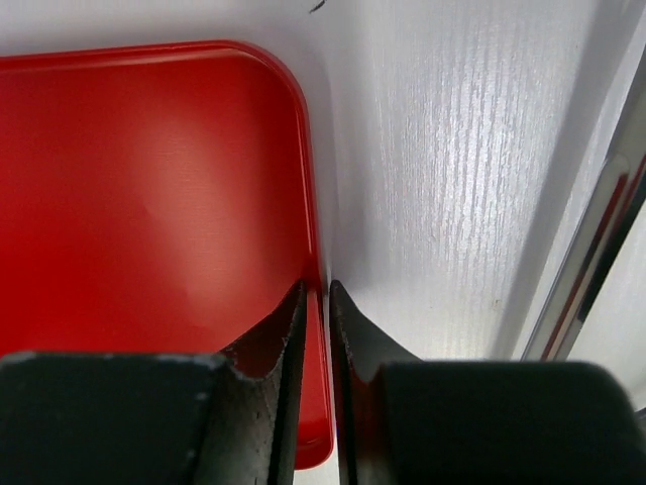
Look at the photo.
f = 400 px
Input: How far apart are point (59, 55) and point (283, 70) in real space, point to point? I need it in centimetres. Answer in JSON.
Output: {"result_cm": 6.7}
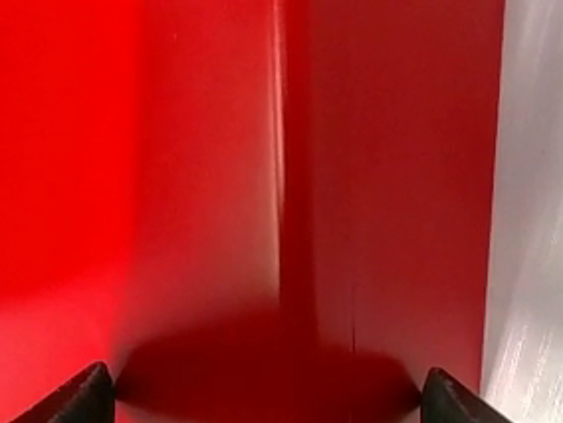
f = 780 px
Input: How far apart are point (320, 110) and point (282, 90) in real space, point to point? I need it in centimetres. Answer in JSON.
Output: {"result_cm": 0.6}
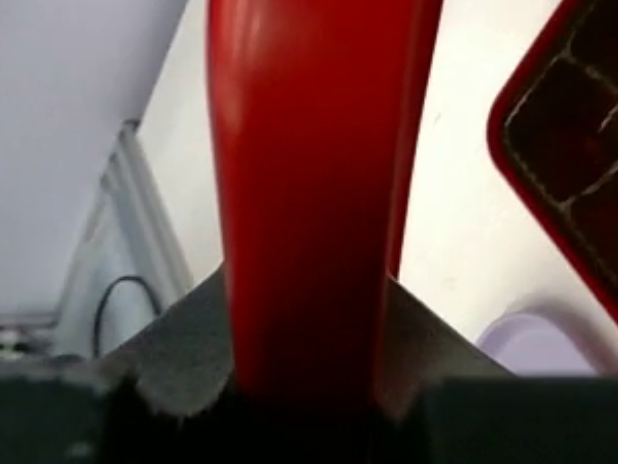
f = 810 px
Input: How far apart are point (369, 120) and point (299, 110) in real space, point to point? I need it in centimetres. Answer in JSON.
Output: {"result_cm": 0.5}
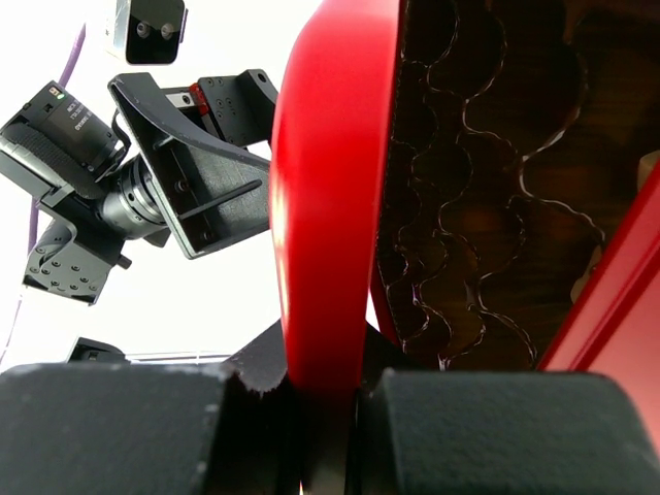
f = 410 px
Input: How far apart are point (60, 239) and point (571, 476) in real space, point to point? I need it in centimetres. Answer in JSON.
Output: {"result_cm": 35.2}
